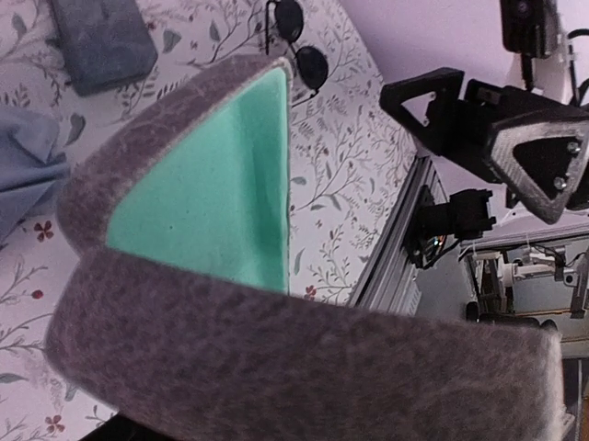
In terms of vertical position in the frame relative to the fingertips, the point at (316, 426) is further down.
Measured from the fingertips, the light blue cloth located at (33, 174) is 0.195 metres away.
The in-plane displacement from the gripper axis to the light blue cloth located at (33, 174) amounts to 0.168 metres left and 0.045 metres up.
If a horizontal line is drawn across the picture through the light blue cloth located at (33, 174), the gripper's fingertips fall below it.
